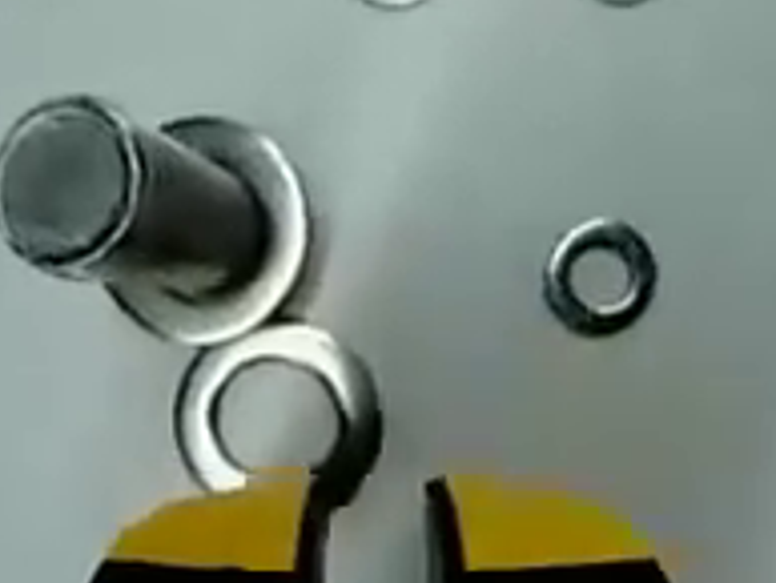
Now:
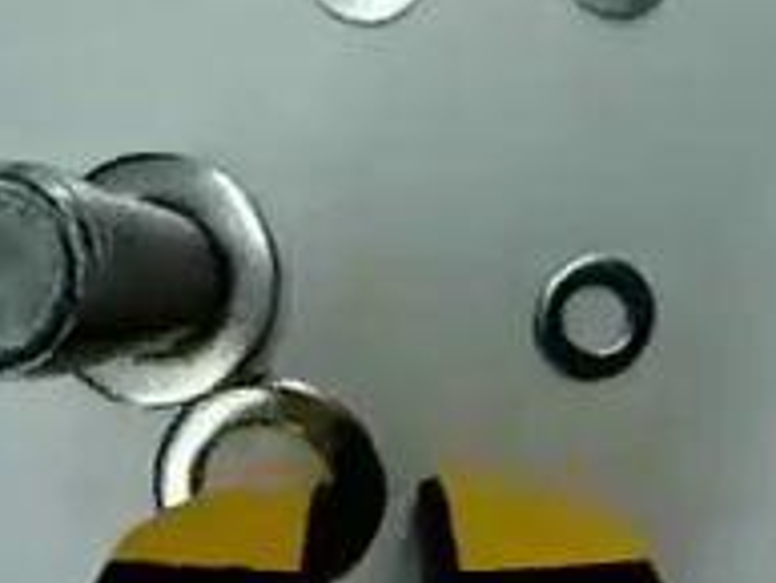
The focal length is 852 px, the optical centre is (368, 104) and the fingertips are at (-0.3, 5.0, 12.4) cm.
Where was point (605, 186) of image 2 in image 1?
[611, 159]
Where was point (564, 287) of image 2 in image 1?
[573, 249]
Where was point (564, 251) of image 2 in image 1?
[574, 216]
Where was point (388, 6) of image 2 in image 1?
out of view
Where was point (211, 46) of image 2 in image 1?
[252, 27]
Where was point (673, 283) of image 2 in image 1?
[672, 249]
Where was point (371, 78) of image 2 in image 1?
[396, 55]
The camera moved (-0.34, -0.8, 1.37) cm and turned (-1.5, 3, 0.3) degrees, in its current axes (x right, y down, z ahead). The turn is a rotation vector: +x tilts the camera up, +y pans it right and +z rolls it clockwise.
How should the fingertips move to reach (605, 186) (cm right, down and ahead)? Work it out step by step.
Same point in image 1: (611, 159)
Lens distortion: small
Without the rotation = (611, 159) rotated by (1.5, -3, -0.3) degrees = (563, 135)
Parallax in y = 135 - 186 = -51 px
Pixels from centre = 135 - 104 = 31 px
Depth = (focal length · move down - pixels from centre · move ahead) / parallax = (852 · (-0.8) - 31 · 1.37) / (-51) = (-681.6 - 42.47) / (-51) = -724.07 / (-51) = 14.2 cm
Right of the camera ≈ 4.1 cm
Down from the camera ≈ 1.4 cm
Offset = (right, down, depth) - fingertips = (4.1, 1.4, 14.2) - (-0.3, 5.0, 12.4) = (4.4, -3.6, 1.8) cm
Between the fingers? no
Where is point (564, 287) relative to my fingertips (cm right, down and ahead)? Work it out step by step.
Same point in image 1: (573, 249)
Lens distortion: small
Without the rotation = (573, 249) rotated by (1.5, -3, -0.3) degrees = (526, 224)
Parallax in y = 224 - 287 = -63 px
Pixels from centre = 224 - 104 = 120 px
Depth = (focal length · move down - pixels from centre · move ahead) / parallax = (852 · (-0.8) - 120 · 1.37) / (-63) = (-681.6 - 164.4) / (-63) = -846 / (-63) = 13.4 cm
Right of the camera ≈ 3.2 cm
Down from the camera ≈ 3.0 cm
Offset = (right, down, depth) - fingertips = (3.2, 3.0, 13.4) - (-0.3, 5.0, 12.4) = (3.5, -2.0, 1.0) cm
Between the fingers? no
